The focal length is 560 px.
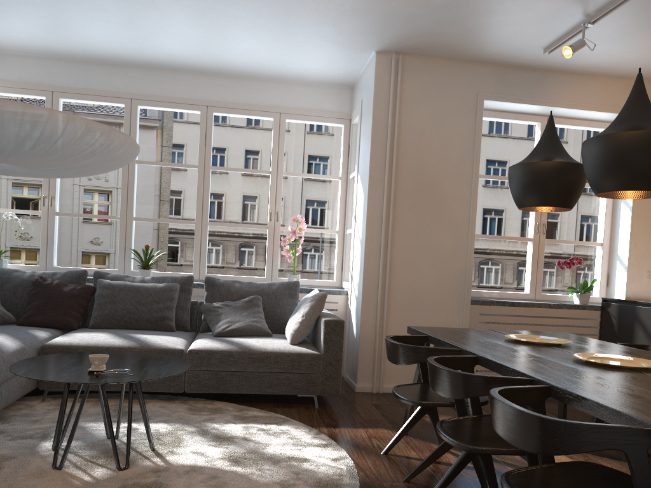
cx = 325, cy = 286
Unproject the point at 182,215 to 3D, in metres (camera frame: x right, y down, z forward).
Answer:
(-15.16, -7.53, 59.45)

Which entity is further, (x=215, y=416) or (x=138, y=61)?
(x=138, y=61)

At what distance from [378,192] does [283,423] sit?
207 centimetres

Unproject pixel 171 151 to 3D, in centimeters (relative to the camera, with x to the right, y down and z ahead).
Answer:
(-1591, -1397, 5827)

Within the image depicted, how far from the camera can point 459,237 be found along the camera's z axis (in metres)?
4.74

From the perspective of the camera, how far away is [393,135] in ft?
15.1

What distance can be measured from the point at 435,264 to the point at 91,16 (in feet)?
10.7

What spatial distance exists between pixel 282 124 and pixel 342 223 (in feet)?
3.64

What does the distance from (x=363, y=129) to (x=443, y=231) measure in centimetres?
113

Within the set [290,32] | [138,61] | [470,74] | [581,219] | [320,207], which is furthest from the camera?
[320,207]

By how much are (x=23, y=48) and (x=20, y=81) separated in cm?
29

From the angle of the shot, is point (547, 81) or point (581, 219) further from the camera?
point (581, 219)

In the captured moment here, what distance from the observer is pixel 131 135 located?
17.1 feet

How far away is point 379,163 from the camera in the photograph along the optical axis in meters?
4.61

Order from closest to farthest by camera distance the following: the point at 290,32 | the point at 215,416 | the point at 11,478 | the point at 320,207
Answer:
the point at 11,478 → the point at 215,416 → the point at 290,32 → the point at 320,207

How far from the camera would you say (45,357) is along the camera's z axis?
2951 millimetres

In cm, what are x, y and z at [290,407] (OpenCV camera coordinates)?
(-25, 87, 404)

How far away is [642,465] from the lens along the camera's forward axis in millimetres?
1436

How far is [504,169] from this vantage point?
50531mm

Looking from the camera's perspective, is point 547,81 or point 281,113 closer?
point 547,81

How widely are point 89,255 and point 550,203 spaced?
6113cm

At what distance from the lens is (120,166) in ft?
10.4

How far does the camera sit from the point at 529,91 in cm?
477
